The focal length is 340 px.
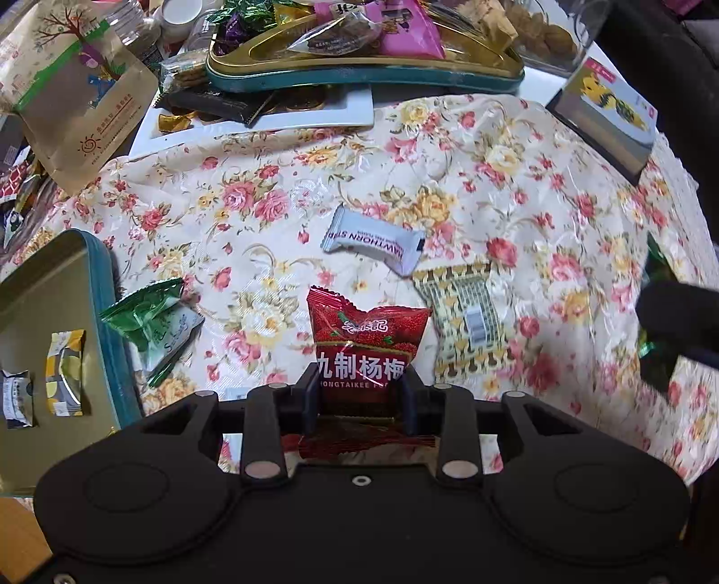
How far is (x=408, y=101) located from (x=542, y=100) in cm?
17.2

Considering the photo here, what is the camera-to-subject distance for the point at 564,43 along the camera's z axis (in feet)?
0.86

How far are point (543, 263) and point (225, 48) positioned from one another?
316 millimetres

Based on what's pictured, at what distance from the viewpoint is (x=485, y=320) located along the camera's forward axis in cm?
19.9

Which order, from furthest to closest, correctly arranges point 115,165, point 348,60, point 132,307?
point 115,165 > point 348,60 > point 132,307

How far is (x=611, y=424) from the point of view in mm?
193

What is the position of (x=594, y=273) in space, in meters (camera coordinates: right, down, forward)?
(0.185, -0.015, 0.222)

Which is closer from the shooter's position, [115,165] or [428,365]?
[428,365]

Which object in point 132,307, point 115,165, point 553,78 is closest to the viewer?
point 132,307

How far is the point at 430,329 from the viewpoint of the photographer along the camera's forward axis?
0.707ft

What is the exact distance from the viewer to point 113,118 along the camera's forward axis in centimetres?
23.3

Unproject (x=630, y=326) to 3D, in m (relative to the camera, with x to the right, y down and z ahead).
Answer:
(0.223, 0.029, 0.214)

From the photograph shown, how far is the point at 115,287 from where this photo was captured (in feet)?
0.74

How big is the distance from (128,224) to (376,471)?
0.29 meters

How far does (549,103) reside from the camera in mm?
280

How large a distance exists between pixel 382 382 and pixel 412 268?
0.346ft

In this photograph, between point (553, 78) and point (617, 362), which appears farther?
point (553, 78)

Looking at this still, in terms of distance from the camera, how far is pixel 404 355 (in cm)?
13.3

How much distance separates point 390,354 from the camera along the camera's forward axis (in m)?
0.13

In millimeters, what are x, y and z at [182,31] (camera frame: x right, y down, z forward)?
(-222, -320, 271)

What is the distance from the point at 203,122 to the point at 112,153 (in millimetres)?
107

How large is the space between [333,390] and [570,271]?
0.662ft

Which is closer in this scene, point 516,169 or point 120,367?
point 120,367
